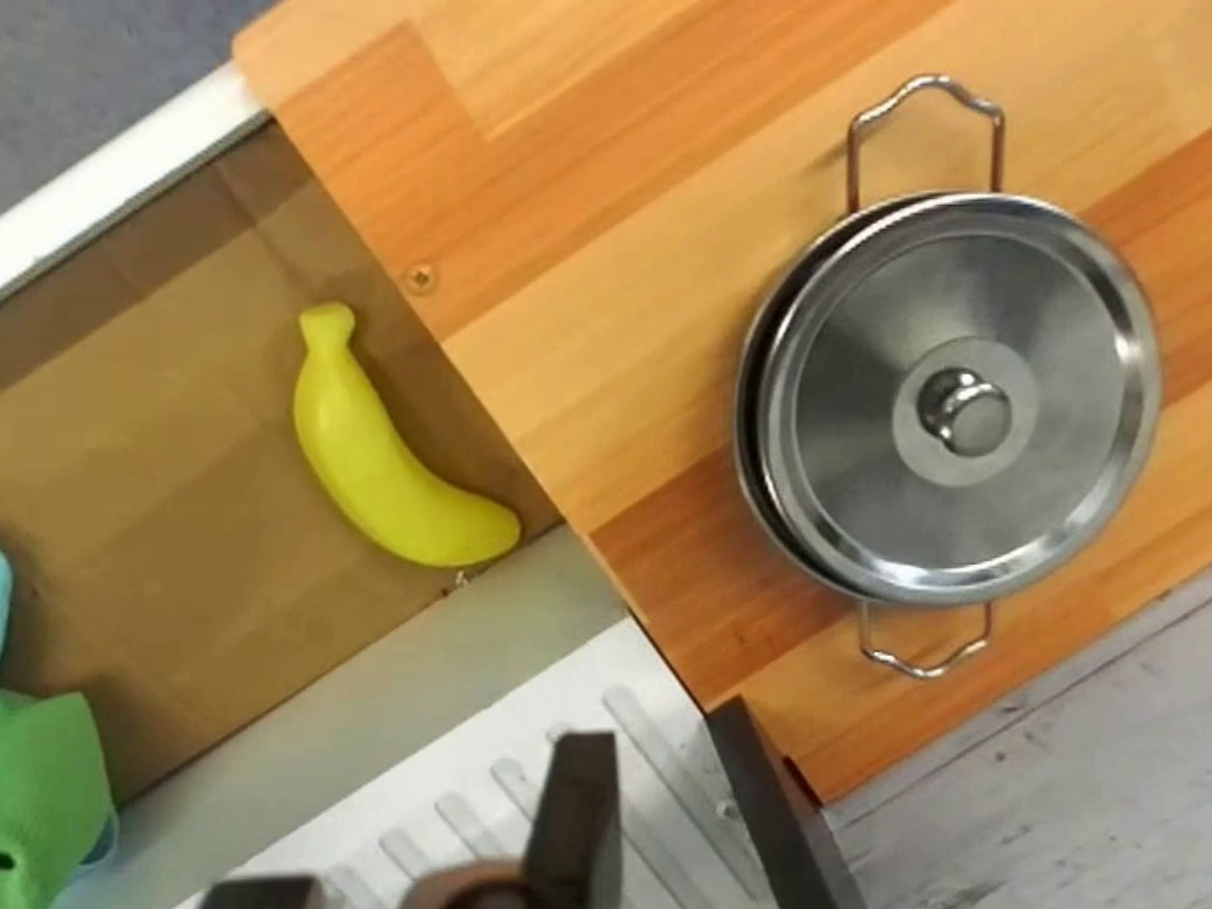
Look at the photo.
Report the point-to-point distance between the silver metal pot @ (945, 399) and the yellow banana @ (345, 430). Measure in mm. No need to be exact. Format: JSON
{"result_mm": 189}
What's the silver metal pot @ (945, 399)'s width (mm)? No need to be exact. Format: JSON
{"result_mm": 96}
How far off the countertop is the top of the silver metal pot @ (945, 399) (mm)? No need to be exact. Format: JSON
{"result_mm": 50}
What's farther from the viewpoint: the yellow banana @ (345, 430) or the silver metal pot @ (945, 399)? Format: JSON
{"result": "yellow banana"}
